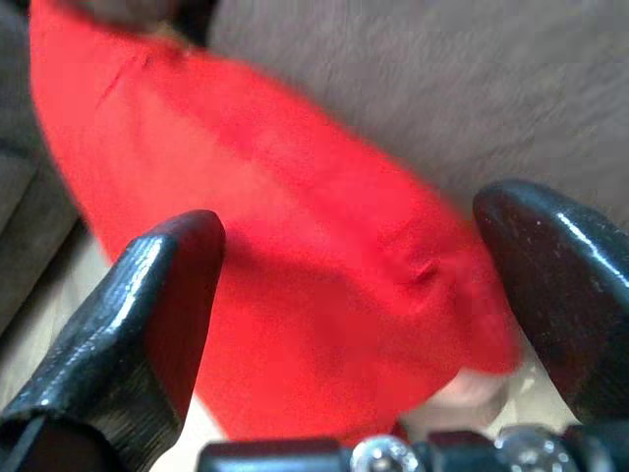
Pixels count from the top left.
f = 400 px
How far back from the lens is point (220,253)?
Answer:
3.5 inches, roughly.
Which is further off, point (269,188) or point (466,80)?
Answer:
Probably point (466,80).
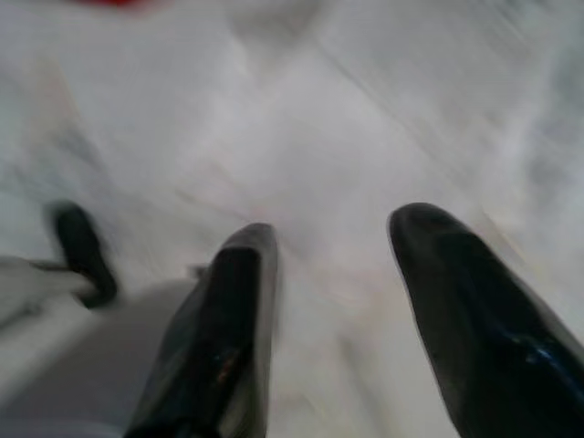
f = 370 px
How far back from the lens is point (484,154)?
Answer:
22.6 inches, roughly.
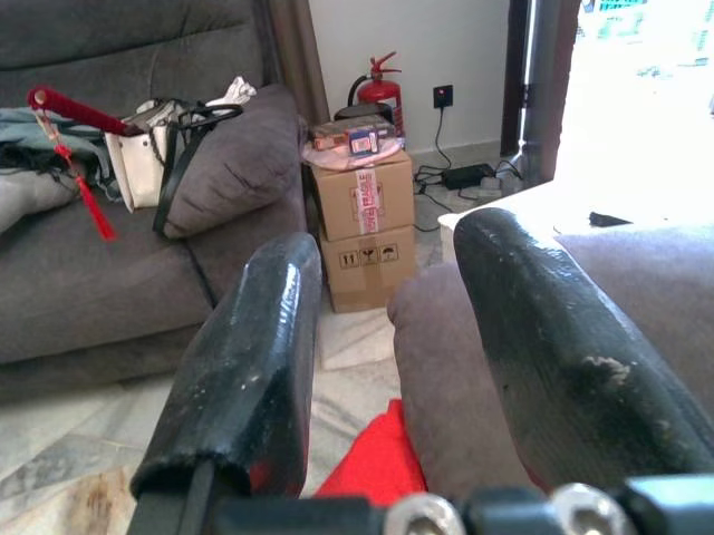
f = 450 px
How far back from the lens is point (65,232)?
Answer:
35.0 inches, roughly.
